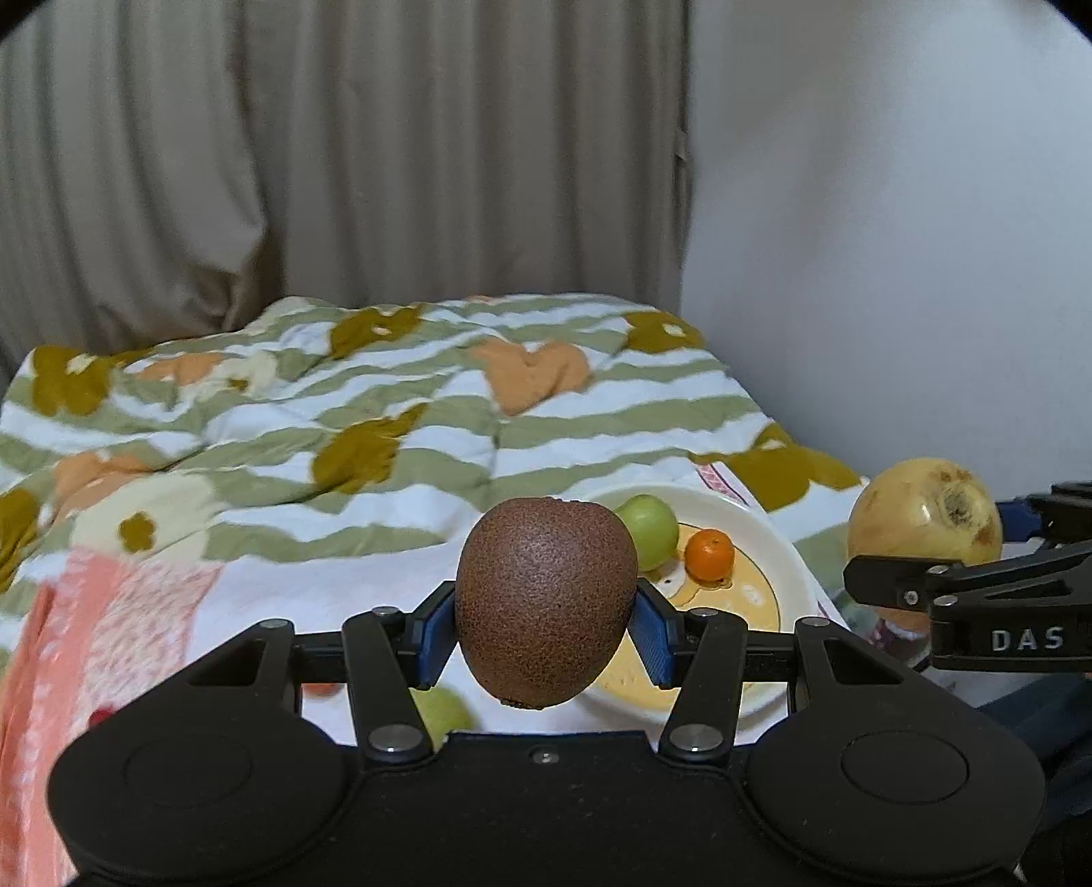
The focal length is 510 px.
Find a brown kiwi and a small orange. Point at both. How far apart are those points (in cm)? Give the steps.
Brown kiwi: at (544, 601), depth ~ 12.3 cm
Small orange: at (710, 555), depth ~ 34.4 cm
Offset in the image plane ~ 11.8 cm
Depth offset = 34.4 - 12.3 = 22.1 cm
Straight-line distance = sqrt(offset in the image plane**2 + depth offset**2) = sqrt(11.8**2 + 22.1**2) = 25.1 cm
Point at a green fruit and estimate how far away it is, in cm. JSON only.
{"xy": [652, 522], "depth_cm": 34.2}
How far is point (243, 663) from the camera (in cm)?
8.4
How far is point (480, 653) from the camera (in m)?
0.13
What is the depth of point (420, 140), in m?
1.06
